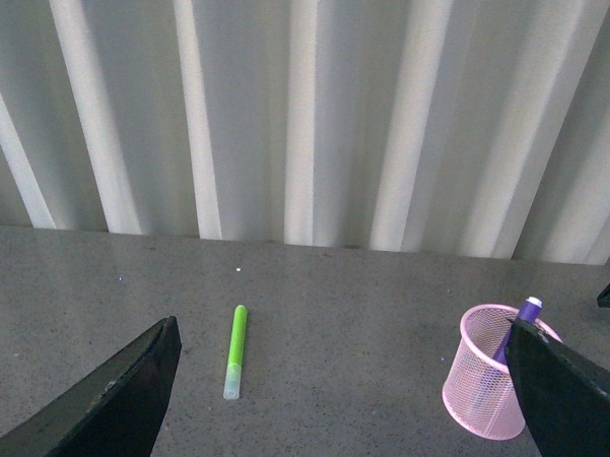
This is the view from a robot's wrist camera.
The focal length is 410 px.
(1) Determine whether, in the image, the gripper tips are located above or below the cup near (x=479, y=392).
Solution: above
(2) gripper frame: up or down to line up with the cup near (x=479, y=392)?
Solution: down
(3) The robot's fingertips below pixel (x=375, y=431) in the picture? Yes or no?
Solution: no
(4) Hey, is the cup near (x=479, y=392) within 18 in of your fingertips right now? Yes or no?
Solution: yes
